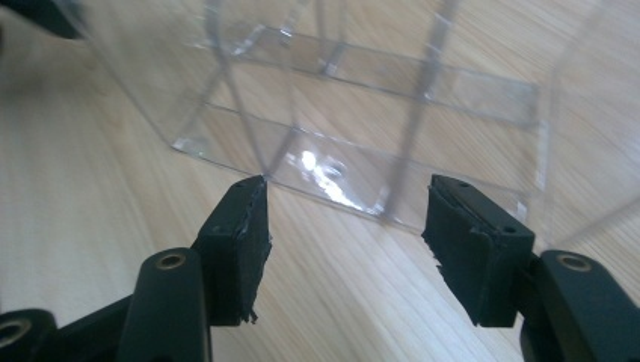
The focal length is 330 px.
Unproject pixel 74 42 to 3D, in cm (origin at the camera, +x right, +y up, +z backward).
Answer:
(-22.8, 12.8, -30.3)

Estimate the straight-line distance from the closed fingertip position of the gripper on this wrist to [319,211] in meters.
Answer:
0.093

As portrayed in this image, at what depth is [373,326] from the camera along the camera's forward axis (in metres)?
0.170

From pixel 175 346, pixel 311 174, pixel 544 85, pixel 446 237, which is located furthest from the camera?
pixel 544 85

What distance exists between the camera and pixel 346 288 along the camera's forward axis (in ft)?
0.592

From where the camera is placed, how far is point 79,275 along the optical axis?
0.633ft

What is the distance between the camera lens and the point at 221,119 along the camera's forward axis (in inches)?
9.67

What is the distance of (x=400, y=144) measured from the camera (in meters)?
0.225

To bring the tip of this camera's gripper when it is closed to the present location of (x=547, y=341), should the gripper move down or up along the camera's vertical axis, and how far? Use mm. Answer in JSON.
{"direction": "down", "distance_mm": 24}

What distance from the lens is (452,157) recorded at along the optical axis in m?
0.218

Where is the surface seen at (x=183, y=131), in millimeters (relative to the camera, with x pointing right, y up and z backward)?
(-101, 36, -242)

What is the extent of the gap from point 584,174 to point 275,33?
0.847ft

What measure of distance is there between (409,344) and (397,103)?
0.162 meters

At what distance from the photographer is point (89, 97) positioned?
0.876 ft

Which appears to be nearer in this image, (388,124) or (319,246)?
(319,246)

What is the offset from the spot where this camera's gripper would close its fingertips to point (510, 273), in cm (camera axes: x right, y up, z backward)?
(3.3, -1.4, 4.1)

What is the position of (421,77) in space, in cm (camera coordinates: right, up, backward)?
(8.0, 8.0, -25.5)

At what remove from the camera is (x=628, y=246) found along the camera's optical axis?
182mm

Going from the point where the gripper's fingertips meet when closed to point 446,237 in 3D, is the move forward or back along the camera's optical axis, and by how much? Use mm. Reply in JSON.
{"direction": "back", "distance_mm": 23}

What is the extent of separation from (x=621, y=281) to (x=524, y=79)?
0.151 metres

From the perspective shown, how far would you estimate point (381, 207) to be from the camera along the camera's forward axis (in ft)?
0.666

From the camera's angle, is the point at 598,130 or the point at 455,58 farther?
the point at 455,58

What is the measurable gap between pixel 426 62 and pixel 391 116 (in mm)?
65

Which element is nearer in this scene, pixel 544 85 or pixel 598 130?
pixel 598 130

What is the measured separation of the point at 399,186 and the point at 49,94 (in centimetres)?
29.3

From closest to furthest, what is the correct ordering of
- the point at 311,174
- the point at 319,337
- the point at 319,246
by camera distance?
the point at 319,337
the point at 319,246
the point at 311,174
